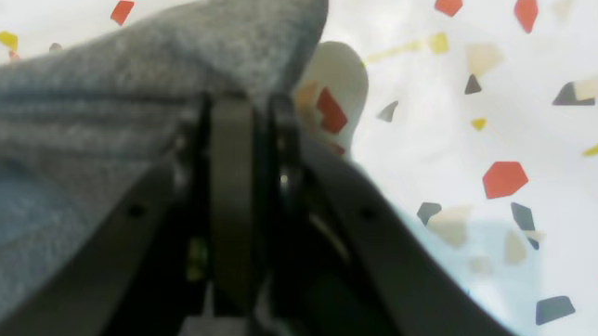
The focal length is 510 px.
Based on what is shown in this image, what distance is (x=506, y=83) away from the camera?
17.8cm

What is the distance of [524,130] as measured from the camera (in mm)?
177

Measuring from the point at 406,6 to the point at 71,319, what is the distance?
0.157 m

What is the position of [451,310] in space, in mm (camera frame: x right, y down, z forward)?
(20, 19, 68)

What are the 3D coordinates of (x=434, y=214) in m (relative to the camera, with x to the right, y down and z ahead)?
(0.046, 0.016, 0.182)

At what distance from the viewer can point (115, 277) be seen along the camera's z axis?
6.9 centimetres

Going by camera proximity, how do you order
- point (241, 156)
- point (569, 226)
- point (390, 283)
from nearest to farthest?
point (390, 283), point (241, 156), point (569, 226)

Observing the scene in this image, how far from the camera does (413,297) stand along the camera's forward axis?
0.069 metres

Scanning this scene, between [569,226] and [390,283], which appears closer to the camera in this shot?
[390,283]

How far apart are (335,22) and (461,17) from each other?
4.3 centimetres

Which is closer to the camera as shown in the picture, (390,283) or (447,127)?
(390,283)

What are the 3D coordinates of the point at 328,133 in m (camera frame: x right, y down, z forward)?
(0.010, -0.013, 0.187)

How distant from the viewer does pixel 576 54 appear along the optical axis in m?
0.175

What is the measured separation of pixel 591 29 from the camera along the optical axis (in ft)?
0.571

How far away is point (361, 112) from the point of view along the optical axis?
0.608 feet

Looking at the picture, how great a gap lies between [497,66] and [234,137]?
115mm

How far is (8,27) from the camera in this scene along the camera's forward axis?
0.206 m

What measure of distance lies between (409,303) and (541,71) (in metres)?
0.136

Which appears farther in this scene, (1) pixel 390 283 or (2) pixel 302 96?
(2) pixel 302 96

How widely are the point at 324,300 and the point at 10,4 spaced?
7.70 inches

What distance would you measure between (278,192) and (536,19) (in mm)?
125

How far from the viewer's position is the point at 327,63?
187 millimetres

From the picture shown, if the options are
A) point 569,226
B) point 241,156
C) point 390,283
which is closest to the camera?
point 390,283
